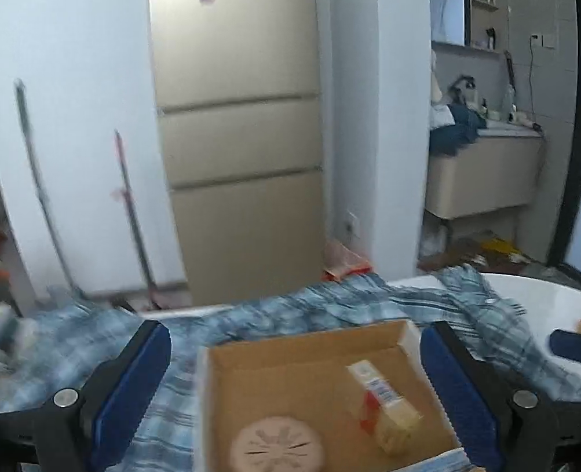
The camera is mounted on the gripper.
Operator: Of the round tan cushion at <277, 452> and the surface at <265, 357>, which sits deeper in the scene? Use a full sentence.
Robot: Looking at the round tan cushion at <277, 452> and the surface at <265, 357>, the one further back is the surface at <265, 357>.
Operator: What distance is the surface at <199, 290> from the camera at? Use a full sentence.
Robot: The estimated depth of the surface at <199, 290> from the camera is 126.5cm.
Operator: If I'm looking through this camera, how far away is the surface at <187, 144>? Use a full sentence.
Robot: The surface at <187, 144> lies at roughly 104.0cm from the camera.
Operator: the camera and the surface at <304, 395> less than 67cm apart? Return a boolean.
Robot: true
Operator: Give the depth of the surface at <426, 77> relative to the camera. Use a full sentence.
Robot: From the lens, the surface at <426, 77> is about 122.1cm away.
Operator: I need to know which is nearer the camera, the surface at <29, 292> or the surface at <407, 442>. Use a full sentence.
Robot: Of the surface at <29, 292> and the surface at <407, 442>, the camera is closer to the surface at <407, 442>.
Operator: Give me the direct distance from the surface at <199, 290> to the round tan cushion at <277, 452>. Use a full sentence.
Robot: The vector from the surface at <199, 290> to the round tan cushion at <277, 452> has a length of 104.1cm.
